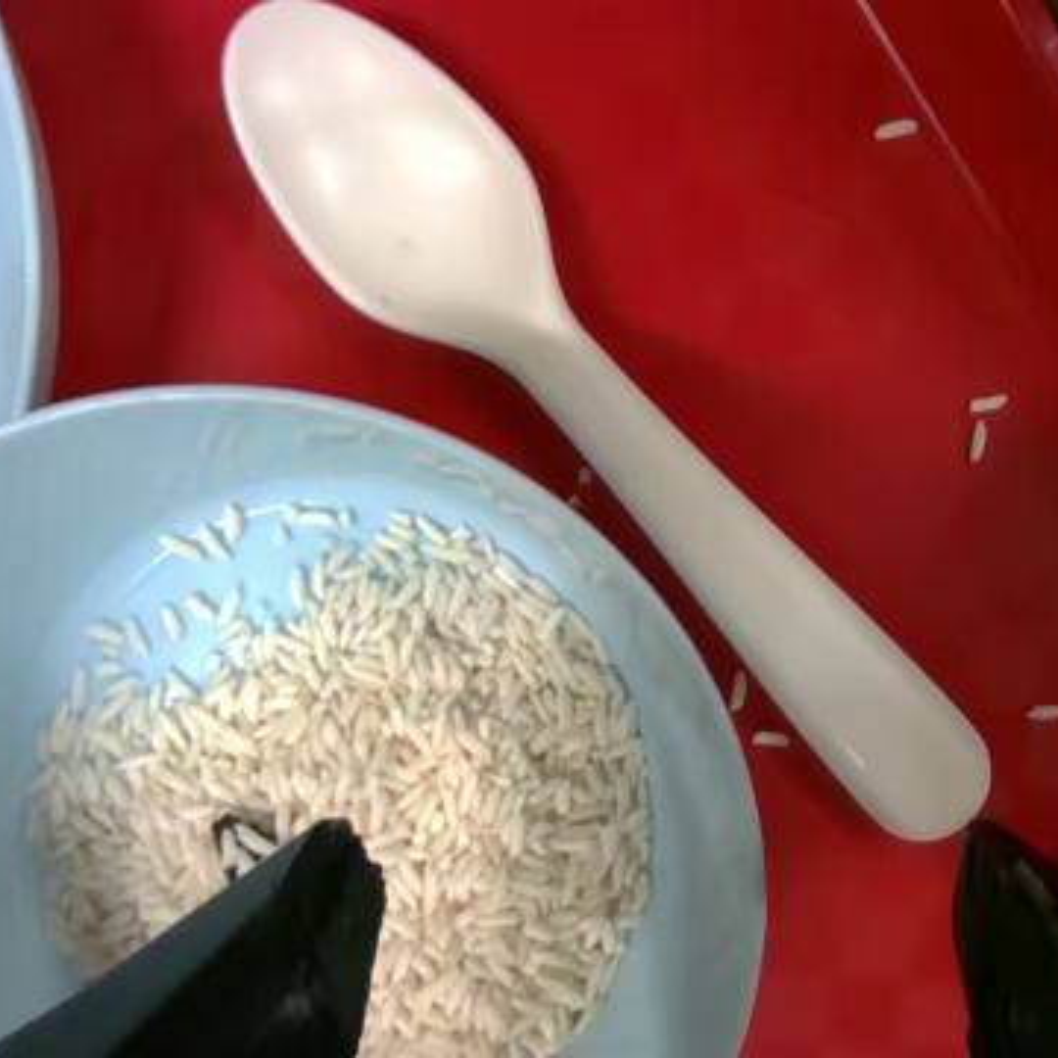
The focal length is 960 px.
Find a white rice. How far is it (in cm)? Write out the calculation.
Pixel: (415, 715)
Edges: (36, 786), (645, 786)
Apparent size = 645 − 36 = 609 px
Real size ≈ 9.0 cm
Depth = focal length × real size / apparent size = 960 × 9.0 / 609 = 14.2 cm
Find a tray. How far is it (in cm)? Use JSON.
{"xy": [833, 277], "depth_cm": 14.8}
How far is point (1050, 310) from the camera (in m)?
0.151
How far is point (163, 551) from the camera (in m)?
0.138
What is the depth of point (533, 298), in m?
0.136
